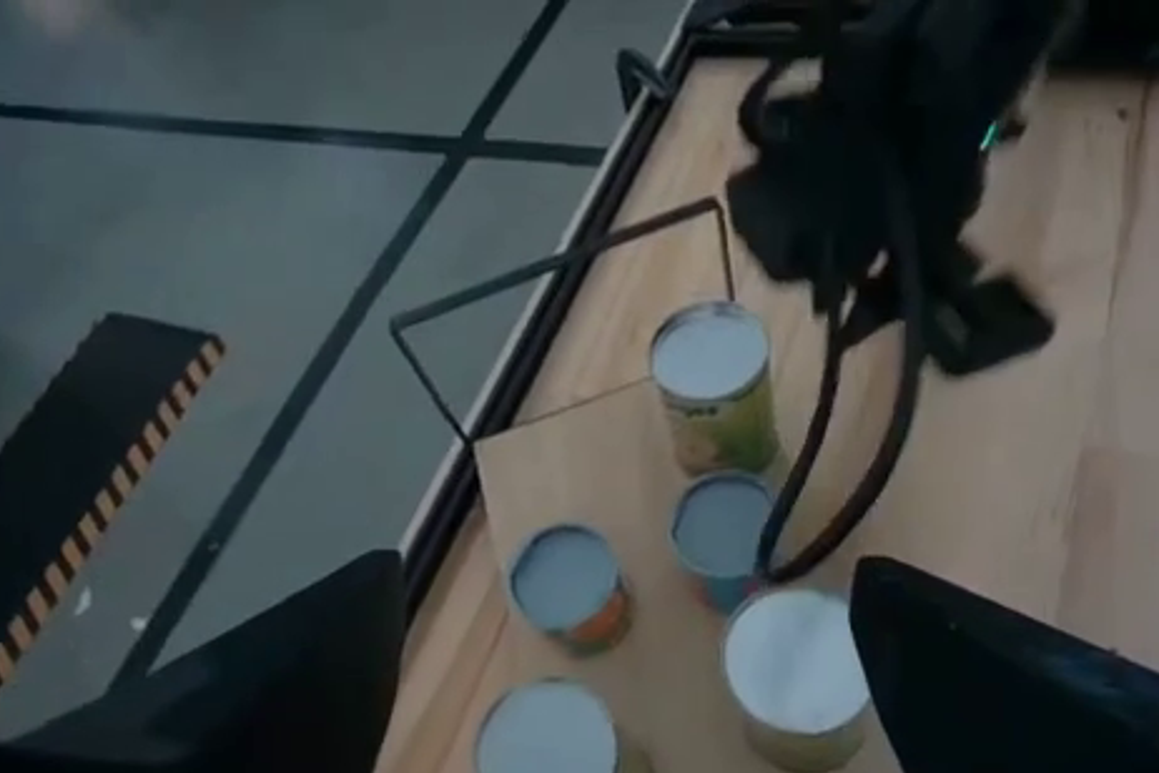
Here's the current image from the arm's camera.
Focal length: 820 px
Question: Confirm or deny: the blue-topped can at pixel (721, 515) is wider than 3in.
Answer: no

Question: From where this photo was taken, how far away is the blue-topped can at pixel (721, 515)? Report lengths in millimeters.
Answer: 449

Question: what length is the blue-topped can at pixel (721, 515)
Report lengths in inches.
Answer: 2.8

